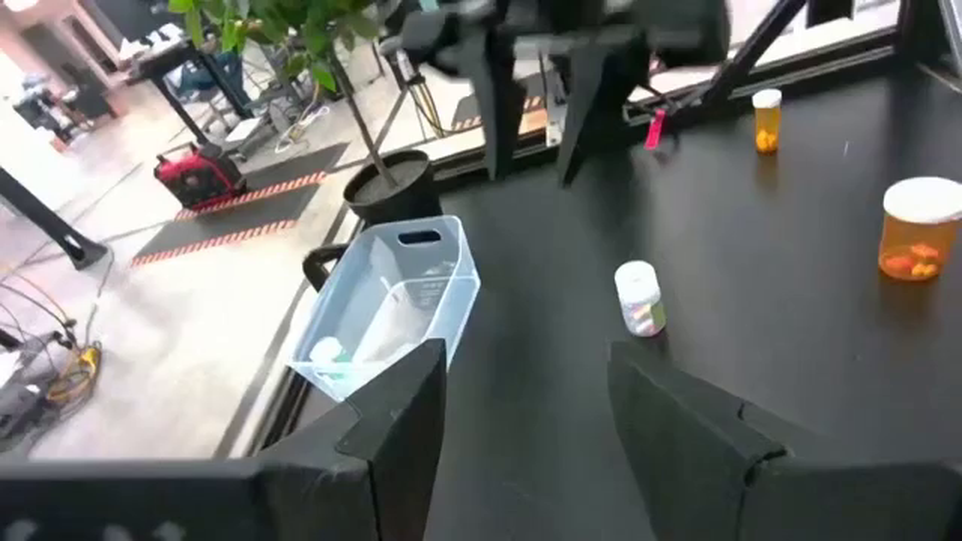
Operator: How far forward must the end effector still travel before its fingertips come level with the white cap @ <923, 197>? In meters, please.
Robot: Approximately 0.248 metres.
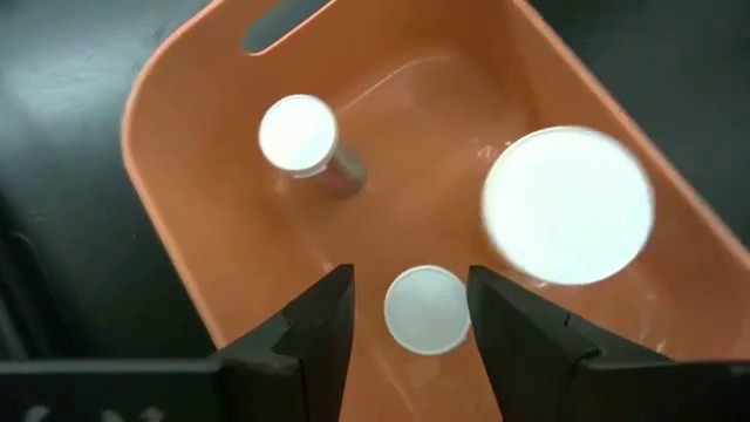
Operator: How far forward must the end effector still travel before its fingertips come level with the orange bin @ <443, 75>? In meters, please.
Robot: Approximately 0.106 metres.
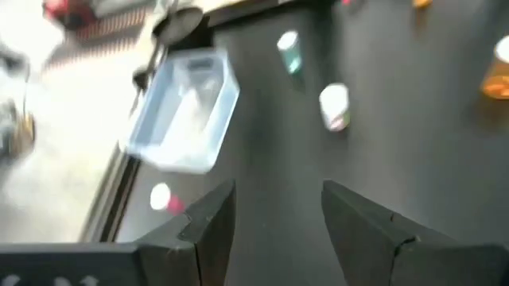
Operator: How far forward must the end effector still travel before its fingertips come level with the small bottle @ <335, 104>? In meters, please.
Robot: Approximately 0.237 metres.
